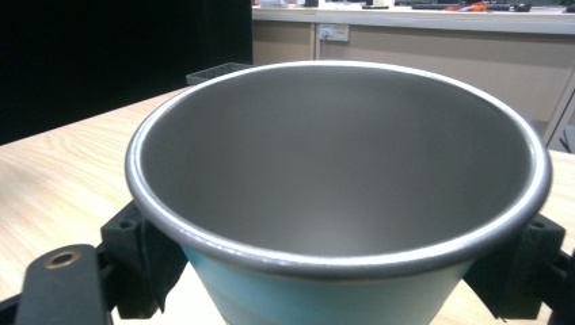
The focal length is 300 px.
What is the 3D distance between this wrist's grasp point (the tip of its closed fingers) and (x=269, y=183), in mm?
35

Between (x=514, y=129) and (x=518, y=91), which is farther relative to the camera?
(x=518, y=91)

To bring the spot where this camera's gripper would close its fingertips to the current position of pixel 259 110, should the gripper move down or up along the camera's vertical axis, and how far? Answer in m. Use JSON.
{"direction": "up", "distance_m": 0.029}

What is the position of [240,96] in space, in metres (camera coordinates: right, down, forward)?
(-0.018, -0.026, 0.117)

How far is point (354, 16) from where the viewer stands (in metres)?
1.57

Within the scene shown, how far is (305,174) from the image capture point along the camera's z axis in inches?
5.86

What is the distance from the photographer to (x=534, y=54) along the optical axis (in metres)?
1.24

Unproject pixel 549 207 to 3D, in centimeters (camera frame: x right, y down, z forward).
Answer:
(27.4, 4.8, 30.5)

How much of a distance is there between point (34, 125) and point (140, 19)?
0.58 m

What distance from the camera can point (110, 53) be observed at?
1.16 metres

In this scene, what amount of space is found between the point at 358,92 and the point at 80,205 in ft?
1.09

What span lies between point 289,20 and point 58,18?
1179 mm

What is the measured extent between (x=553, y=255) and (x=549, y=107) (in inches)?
65.22

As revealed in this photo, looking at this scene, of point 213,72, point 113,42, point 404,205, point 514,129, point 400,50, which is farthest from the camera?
point 400,50

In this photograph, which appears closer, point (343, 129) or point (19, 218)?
point (343, 129)

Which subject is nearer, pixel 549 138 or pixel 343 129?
pixel 343 129

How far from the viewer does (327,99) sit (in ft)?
0.43

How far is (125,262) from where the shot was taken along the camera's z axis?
68mm

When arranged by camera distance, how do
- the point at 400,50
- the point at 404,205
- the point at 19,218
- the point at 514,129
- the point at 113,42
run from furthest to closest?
the point at 400,50 > the point at 113,42 > the point at 19,218 > the point at 404,205 > the point at 514,129

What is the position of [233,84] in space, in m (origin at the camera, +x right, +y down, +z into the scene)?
(-0.020, -0.029, 0.112)

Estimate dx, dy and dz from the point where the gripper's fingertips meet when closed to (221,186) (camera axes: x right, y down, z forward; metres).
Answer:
(-0.034, 0.003, 0.003)

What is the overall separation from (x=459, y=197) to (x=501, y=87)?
5.319 feet

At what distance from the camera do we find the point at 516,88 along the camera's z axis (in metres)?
1.33

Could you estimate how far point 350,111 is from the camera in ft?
0.43

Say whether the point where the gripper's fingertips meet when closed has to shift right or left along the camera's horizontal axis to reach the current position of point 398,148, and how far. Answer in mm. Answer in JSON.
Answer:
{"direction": "right", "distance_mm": 35}

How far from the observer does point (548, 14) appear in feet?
3.93

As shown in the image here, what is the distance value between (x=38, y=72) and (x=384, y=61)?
151.0cm
